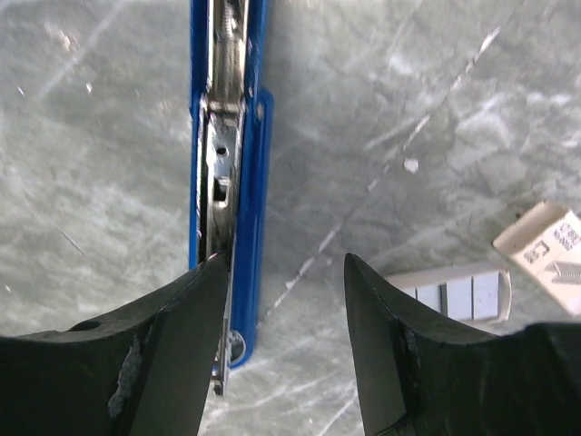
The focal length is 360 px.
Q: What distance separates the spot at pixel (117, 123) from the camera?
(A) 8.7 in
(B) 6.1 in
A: B
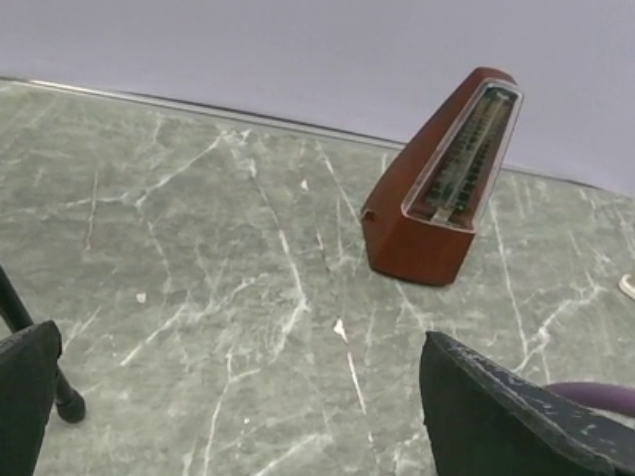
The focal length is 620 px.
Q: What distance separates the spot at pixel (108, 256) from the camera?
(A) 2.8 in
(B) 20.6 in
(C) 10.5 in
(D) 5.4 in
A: B
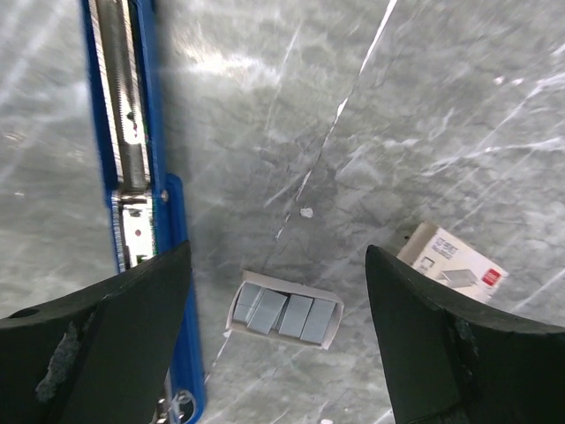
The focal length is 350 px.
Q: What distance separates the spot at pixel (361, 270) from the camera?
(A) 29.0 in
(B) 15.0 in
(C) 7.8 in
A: C
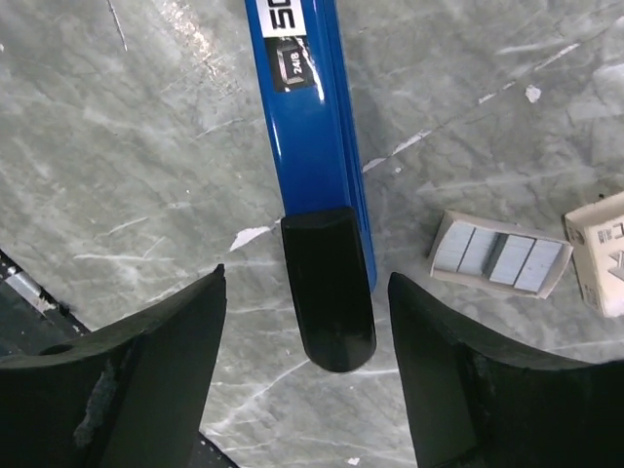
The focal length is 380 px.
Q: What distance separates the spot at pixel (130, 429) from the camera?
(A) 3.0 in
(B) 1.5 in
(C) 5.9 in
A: A
